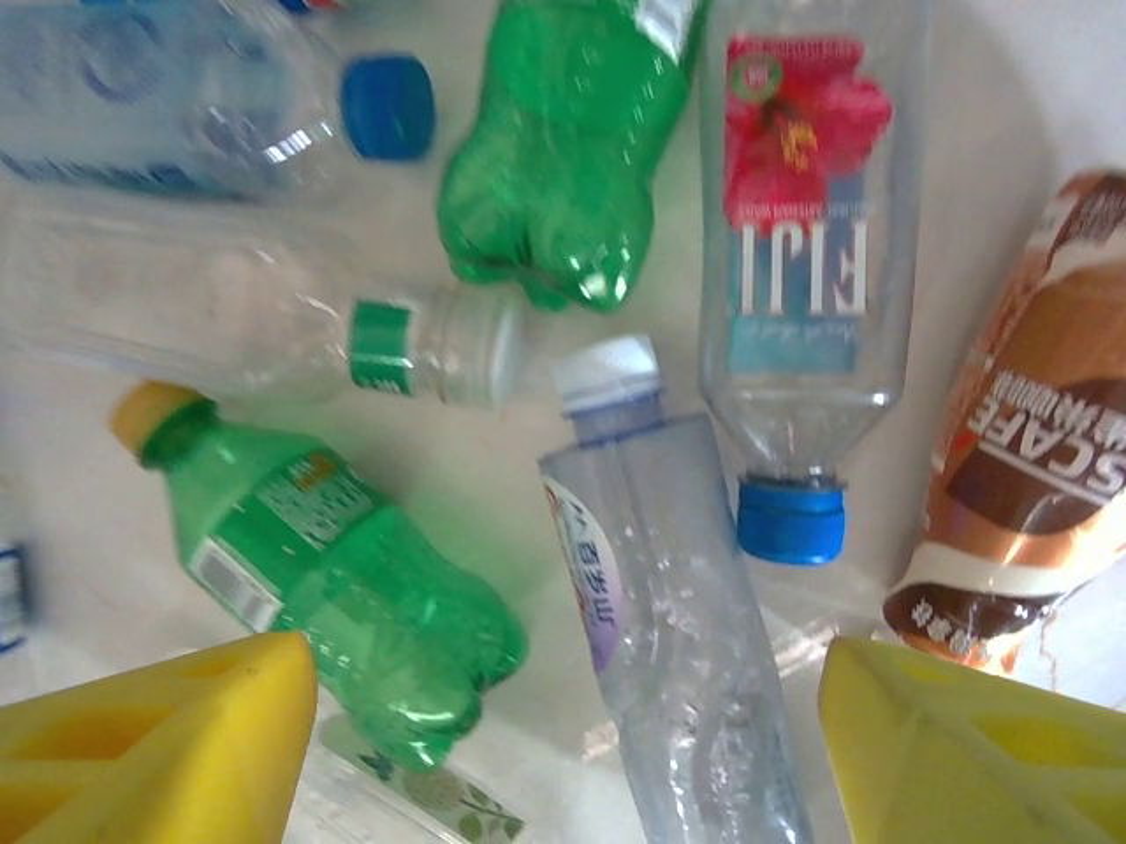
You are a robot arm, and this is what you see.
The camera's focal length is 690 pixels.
(1) Which of the green bottle at (x=287, y=537) and the brown Nescafe bottle at (x=1026, y=502) is at the front, depth-wise?
Solution: The brown Nescafe bottle, I think.
(2) How far does the green bottle at (x=287, y=537) extend at its longest?
Solution: I make the green bottle at (x=287, y=537) about 15.6 cm.
(3) What gripper opening do I need for the green bottle at (x=287, y=537)?
Solution: That'd be about 5.6 cm.
